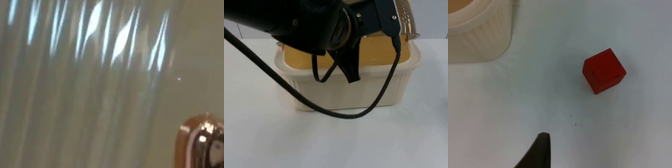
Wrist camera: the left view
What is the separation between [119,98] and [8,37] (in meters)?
0.12

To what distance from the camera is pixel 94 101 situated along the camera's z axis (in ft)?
1.34

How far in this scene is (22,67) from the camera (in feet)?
1.36

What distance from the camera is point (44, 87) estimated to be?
0.41 metres

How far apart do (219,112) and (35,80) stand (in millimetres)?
165

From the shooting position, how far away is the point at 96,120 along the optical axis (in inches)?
16.21

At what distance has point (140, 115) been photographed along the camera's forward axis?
407 millimetres

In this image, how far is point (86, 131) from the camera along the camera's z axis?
412mm

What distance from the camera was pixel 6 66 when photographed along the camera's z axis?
0.42 metres

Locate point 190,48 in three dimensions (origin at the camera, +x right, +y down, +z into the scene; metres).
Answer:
(0.067, -0.030, 0.392)

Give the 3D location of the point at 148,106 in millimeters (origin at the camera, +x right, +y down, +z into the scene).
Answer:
(33, 21, 406)

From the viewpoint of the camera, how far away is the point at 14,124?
415 millimetres

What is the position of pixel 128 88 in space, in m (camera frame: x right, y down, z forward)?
(0.015, 0.004, 0.409)

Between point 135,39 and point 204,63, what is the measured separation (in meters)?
0.07

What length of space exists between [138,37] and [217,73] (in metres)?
0.08

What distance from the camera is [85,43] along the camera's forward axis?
407 millimetres
